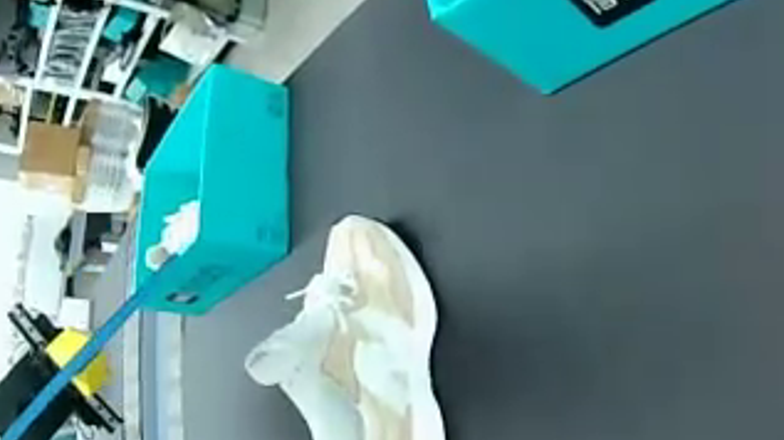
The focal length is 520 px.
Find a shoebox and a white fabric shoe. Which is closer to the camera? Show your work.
Shoebox: at (223, 147), depth ≈ 68.1 cm
White fabric shoe: at (349, 362), depth ≈ 42.9 cm
Depths: 42.9 < 68.1
Closer to the camera: white fabric shoe
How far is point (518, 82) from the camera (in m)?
0.442
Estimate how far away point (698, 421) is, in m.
0.295
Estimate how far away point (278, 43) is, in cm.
281.8
